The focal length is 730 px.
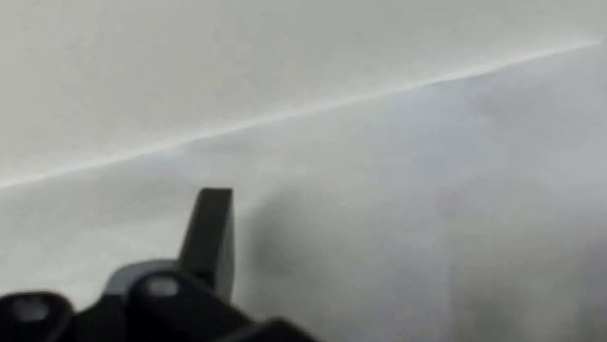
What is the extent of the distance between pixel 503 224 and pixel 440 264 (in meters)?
0.02

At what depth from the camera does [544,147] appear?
7.46 inches

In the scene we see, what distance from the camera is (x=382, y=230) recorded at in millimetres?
187

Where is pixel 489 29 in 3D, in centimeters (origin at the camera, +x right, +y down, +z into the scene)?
(4.7, -3.6, 18.4)

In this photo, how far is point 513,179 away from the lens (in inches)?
7.47

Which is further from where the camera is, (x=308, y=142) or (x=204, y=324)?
(x=308, y=142)

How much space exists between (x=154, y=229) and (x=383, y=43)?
0.07 metres

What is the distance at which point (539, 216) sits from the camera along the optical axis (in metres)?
0.19

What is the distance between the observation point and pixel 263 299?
186 millimetres

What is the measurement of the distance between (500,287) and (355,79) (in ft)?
0.22

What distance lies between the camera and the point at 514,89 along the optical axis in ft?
0.61

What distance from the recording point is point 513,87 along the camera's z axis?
0.19m

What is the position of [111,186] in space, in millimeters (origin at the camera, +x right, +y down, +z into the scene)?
(-47, 4, 178)

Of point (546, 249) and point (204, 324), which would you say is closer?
point (204, 324)

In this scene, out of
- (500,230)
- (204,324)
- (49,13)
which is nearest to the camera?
(204,324)

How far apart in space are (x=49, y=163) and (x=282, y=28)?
2.57 inches

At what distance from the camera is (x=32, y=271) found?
0.585 feet

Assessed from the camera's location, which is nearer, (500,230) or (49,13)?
(49,13)

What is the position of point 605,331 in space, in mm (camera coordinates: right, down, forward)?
(80, 42, 198)

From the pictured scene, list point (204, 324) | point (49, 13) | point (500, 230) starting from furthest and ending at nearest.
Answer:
1. point (500, 230)
2. point (49, 13)
3. point (204, 324)

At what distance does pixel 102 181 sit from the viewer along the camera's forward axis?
0.583ft

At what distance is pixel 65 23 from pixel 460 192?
10.7 centimetres
